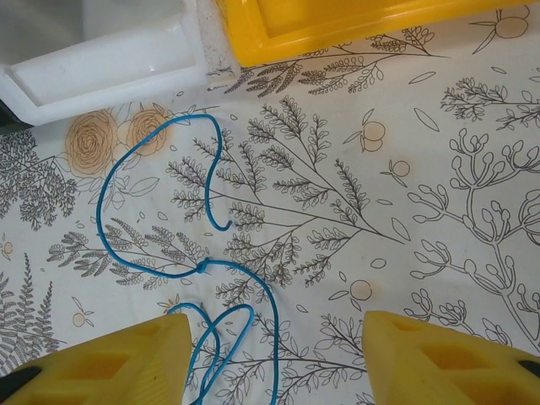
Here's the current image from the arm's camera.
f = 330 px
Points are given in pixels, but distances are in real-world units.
Euclidean pixel (278, 95)–pixel (143, 137)	8.1 cm
pixel (56, 201)/the table at (440, 211) closer to camera	The table at (440, 211)
which nearer pixel (4, 298) or pixel (332, 171)	Pixel (332, 171)
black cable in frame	False
